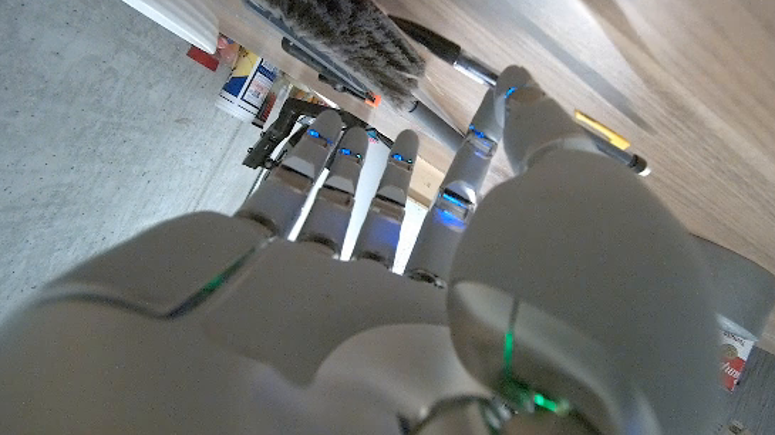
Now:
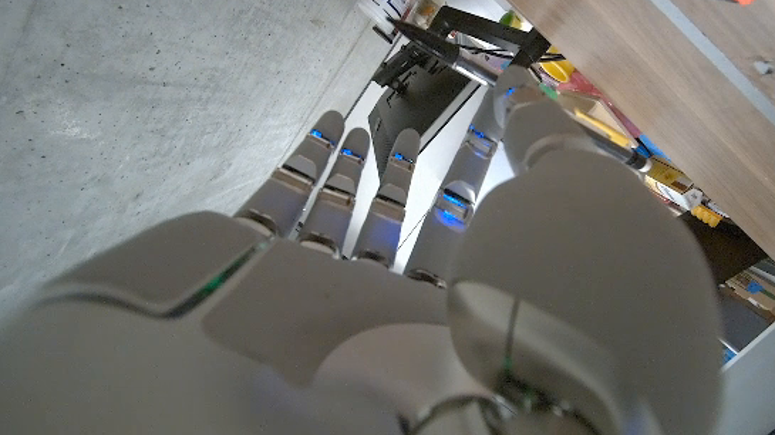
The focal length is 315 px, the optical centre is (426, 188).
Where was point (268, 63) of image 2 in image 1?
[128, 167]
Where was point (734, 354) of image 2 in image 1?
hidden
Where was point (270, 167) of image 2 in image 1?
hidden
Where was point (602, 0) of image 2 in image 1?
[353, 97]
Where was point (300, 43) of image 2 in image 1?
[167, 142]
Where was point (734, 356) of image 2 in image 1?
hidden
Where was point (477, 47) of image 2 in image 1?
hidden
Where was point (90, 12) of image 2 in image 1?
out of view
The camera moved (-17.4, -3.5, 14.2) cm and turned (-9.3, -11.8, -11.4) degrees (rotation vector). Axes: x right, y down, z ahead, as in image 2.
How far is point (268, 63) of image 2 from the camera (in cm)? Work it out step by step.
In image 1: (128, 167)
Lens distortion: small, but non-square pixels can throw off triangulation
Depth ≈ 92.3 cm
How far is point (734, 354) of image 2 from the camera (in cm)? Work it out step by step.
In image 1: hidden, so can't triangulate
Depth ≈ 149.9 cm
